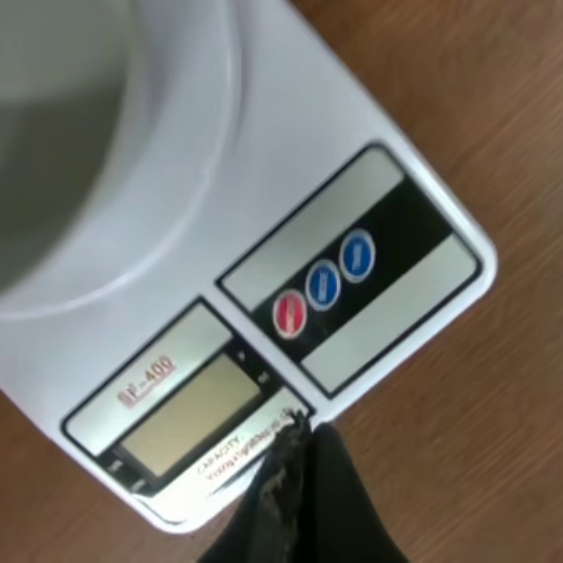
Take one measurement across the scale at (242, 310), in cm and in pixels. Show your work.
Actual size ≈ 15.2 cm
Opposite edges: (4, 391), (358, 85)
Apparent size = √((358 − 4)² + (391 − 85)²) = 468 px
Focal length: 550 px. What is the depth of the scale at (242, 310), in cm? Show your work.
Distance from the camera = focal length × actual size / apparent size = 550 × 15.2 / 468 = 17.9 cm
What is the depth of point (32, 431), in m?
0.207
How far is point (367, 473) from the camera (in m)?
0.203
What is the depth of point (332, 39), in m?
0.183
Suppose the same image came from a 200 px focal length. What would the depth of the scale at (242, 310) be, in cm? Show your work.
Distance from the camera = focal length × actual size / apparent size = 200 × 15.2 / 468 = 6.5 cm
